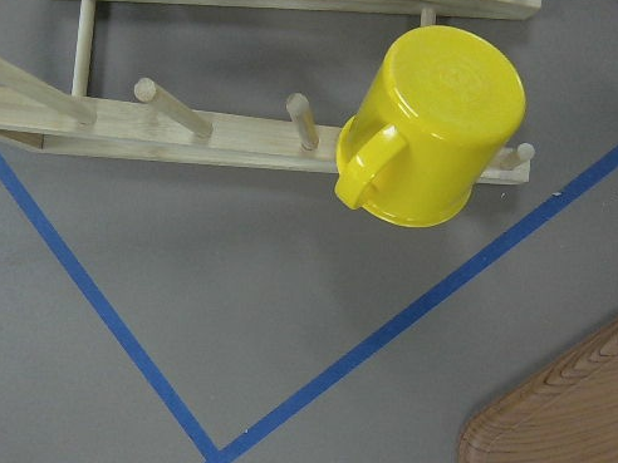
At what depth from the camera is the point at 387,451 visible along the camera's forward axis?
13.80 inches

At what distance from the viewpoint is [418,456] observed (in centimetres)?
34.9

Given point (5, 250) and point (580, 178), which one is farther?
point (5, 250)

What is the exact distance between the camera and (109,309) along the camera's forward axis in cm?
36.8

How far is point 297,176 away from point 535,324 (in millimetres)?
169

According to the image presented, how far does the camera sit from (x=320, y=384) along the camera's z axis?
0.356 metres

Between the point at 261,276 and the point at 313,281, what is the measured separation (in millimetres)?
32

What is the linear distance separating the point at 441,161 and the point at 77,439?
0.934 ft

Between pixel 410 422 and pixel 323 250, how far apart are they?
116 millimetres

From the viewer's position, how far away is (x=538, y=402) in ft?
1.099

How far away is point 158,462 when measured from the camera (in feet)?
1.184

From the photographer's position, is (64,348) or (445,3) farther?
(64,348)

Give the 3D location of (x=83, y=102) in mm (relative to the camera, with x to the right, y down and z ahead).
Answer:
(-111, -64, 286)

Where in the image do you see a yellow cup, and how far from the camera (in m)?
(432, 124), 0.243 m

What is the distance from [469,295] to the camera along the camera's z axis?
1.154ft

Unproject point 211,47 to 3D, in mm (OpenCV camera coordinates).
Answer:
(-62, -117, 370)

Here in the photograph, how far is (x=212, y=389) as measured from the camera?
0.361m

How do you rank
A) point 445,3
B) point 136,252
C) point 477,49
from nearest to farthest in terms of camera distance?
1. point 477,49
2. point 445,3
3. point 136,252

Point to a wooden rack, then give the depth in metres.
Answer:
(210, 129), 0.299 metres
